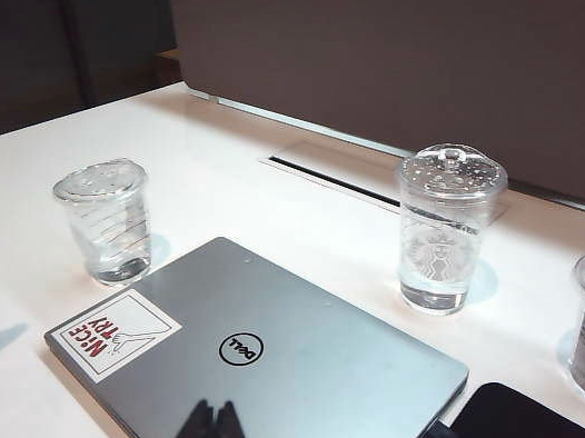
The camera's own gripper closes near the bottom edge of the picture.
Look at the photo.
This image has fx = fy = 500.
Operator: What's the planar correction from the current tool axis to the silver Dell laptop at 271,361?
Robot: right: 9 millimeters; down: 249 millimeters
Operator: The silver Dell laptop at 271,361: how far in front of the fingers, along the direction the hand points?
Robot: 252 millimeters
